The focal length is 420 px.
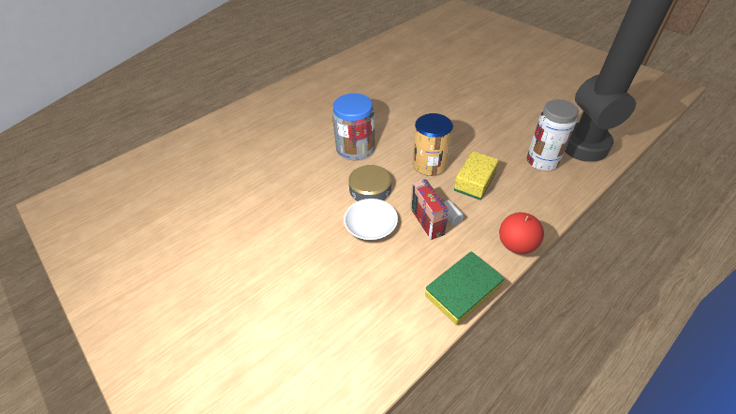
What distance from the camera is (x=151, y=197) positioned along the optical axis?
86.6cm

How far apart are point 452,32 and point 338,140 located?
65.9cm

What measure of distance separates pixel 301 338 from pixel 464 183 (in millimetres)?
418

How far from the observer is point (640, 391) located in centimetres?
121.2

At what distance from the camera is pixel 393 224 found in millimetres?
776

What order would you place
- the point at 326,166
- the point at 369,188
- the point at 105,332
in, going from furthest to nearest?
the point at 326,166, the point at 369,188, the point at 105,332

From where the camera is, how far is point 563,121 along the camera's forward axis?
785 millimetres

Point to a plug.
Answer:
[453,213]

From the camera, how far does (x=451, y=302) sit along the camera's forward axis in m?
0.655

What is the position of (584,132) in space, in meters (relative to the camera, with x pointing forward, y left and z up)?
(0.873, -0.446, 0.154)

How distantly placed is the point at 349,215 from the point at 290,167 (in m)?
0.206

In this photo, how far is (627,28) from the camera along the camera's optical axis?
0.718m

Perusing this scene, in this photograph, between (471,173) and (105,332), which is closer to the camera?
(105,332)

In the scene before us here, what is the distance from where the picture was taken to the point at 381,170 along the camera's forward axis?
0.846 metres

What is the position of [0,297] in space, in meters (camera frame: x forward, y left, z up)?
(1.487, 1.302, -0.319)

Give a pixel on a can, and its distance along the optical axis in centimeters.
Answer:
(432, 143), 81.4 centimeters

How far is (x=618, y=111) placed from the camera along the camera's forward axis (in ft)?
2.656

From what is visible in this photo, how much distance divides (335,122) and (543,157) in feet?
1.398

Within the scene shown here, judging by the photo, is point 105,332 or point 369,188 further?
point 369,188

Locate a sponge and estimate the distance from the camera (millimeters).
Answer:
(476,175), 821 millimeters
